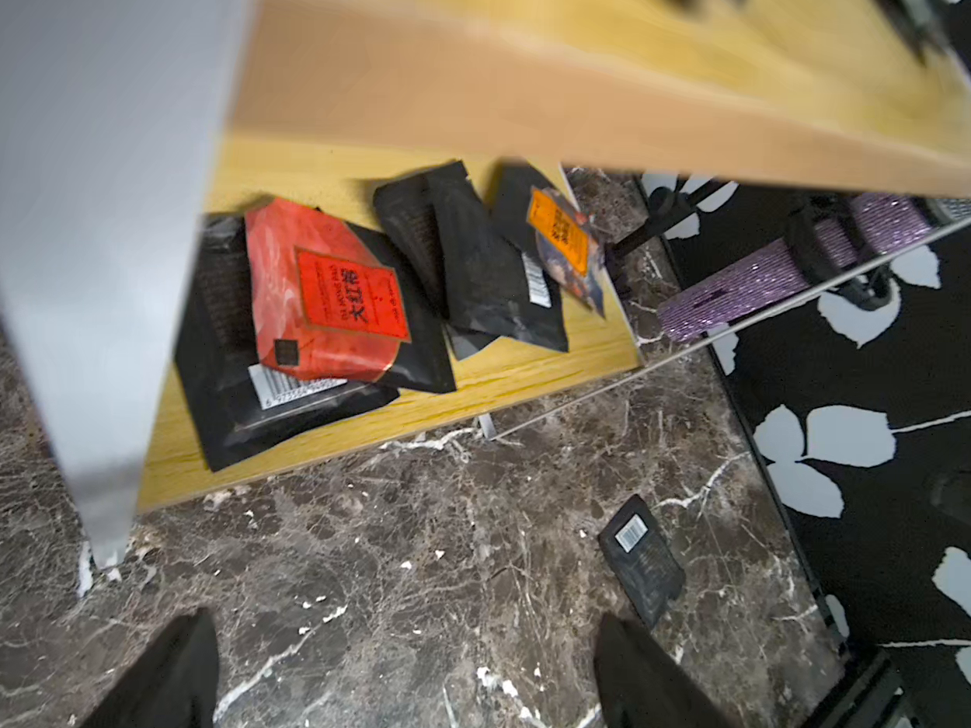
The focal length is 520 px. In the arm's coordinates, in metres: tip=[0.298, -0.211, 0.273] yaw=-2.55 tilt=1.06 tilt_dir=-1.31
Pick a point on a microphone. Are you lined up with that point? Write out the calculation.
Microphone: at (882, 222)
Spot straight below the gripper: (194, 649)
Gap right in the picture ≈ 0.328 m
Gap up in the picture ≈ 0.223 m
Picture right, in the arm's axes = (cos(yaw), sin(yaw)) = (cos(-2.55), sin(-2.55)) = (-0.830, -0.558)
Picture up, in the arm's axes = (-sin(yaw), cos(yaw)) = (0.558, -0.830)
Move = gap right × picture right + gap up × picture up = 0.328 × (-0.830, -0.558) + 0.223 × (0.558, -0.830) = (-0.148, -0.368) m
Target = tip + move = (0.298, -0.211) + (-0.148, -0.368) = (0.150, -0.579) m
Distance to move = √((-0.148)² + (-0.368)²) = 0.397 m
Lined up (within 0.02 m)? 0.397 ≥ 0.02, so no
